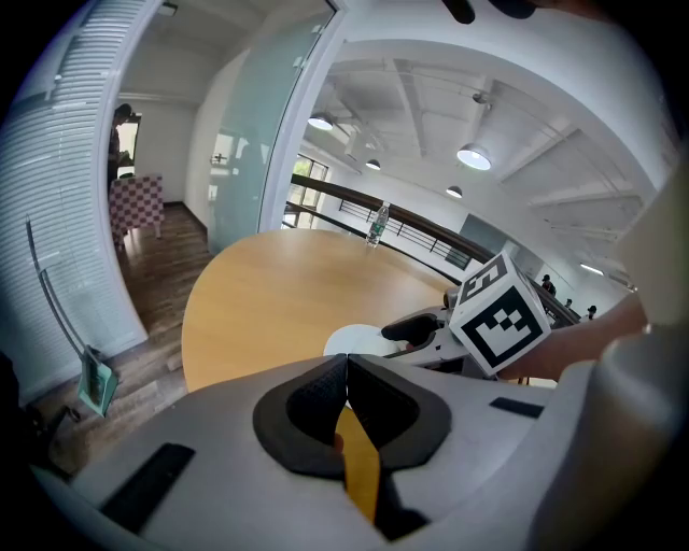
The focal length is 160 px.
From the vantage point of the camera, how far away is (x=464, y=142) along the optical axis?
2921mm

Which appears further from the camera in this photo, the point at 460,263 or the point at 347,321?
the point at 460,263

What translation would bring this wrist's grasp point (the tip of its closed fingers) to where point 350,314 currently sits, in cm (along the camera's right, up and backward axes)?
(0.0, -2.6, -20.1)

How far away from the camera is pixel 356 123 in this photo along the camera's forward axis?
290.7cm

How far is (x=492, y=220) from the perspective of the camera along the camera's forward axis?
4336 mm

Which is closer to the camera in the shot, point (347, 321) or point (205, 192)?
point (347, 321)

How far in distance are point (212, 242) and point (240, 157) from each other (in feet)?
3.092

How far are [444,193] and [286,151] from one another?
5733 mm

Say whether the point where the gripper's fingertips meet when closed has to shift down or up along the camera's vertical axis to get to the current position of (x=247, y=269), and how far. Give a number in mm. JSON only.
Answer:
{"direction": "up", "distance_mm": 64}

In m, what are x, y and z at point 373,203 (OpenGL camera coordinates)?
(0.157, 0.413, -0.901)

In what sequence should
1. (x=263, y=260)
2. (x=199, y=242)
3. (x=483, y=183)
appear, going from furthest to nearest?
1. (x=483, y=183)
2. (x=199, y=242)
3. (x=263, y=260)

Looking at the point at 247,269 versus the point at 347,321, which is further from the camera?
the point at 247,269

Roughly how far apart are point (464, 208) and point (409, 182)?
6.953ft

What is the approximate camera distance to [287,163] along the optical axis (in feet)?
2.996

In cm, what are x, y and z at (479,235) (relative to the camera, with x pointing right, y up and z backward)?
(484.0, 142.6, -485.6)

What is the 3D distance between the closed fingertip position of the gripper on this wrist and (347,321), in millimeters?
185

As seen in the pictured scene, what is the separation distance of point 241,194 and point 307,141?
4.203 m

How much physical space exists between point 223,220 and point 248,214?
0.424 m

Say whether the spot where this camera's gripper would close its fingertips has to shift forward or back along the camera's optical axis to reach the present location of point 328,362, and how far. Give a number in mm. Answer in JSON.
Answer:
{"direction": "back", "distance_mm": 20}

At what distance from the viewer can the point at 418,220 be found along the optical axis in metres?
0.812

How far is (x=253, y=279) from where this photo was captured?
1.006 feet

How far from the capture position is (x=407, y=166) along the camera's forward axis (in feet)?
15.940

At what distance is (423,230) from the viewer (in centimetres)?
82.2

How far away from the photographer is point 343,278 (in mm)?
429

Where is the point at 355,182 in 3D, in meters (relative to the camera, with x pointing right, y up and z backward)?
(0.361, 3.497, -5.685)

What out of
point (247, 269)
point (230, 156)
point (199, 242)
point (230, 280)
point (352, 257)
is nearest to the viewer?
point (230, 280)

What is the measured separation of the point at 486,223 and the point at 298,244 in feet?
22.355
